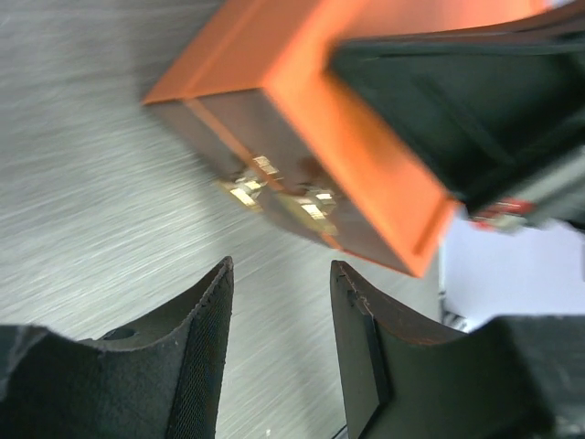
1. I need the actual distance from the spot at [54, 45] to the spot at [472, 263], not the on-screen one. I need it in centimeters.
64
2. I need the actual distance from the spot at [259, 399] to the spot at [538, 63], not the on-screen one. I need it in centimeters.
36
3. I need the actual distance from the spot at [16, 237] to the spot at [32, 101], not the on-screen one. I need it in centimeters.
8
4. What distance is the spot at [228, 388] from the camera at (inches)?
13
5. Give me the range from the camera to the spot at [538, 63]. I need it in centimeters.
12
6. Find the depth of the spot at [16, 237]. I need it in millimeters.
210
